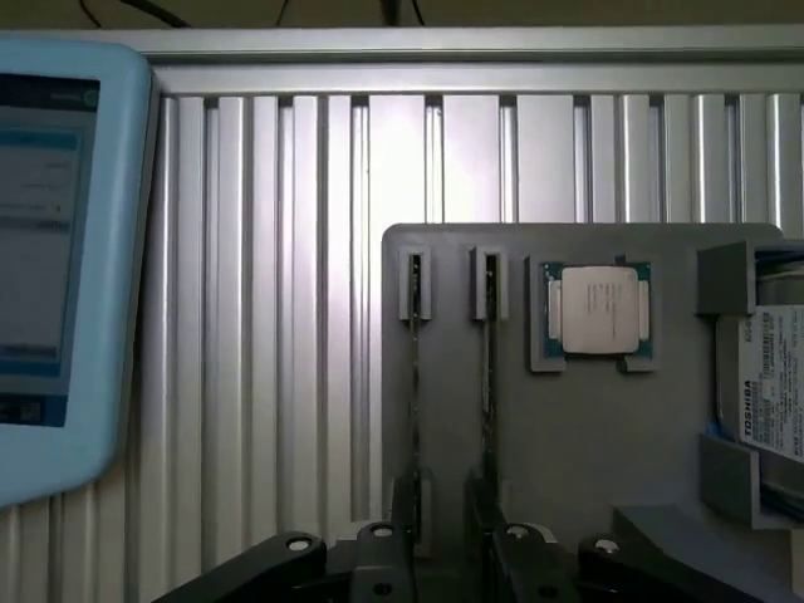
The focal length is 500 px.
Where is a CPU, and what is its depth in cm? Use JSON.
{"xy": [597, 310], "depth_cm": 24.0}
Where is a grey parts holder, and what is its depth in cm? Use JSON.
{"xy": [565, 427], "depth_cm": 25.2}
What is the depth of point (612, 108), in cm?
26.4
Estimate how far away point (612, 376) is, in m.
0.252
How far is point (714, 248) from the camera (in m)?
0.237
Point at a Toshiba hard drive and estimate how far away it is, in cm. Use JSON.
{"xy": [773, 390], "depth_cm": 20.6}
